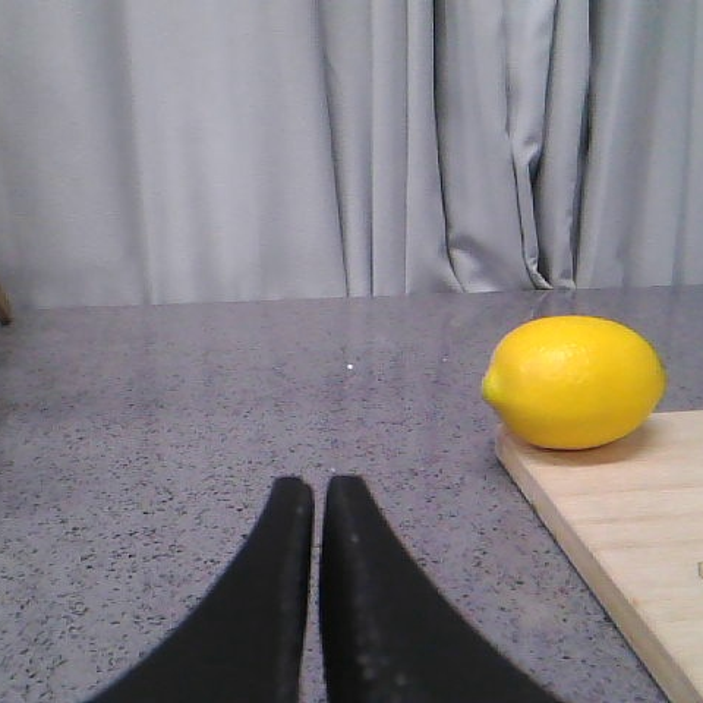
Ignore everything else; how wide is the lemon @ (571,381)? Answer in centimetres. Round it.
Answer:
8 centimetres
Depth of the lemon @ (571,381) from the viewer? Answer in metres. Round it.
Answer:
0.33 metres
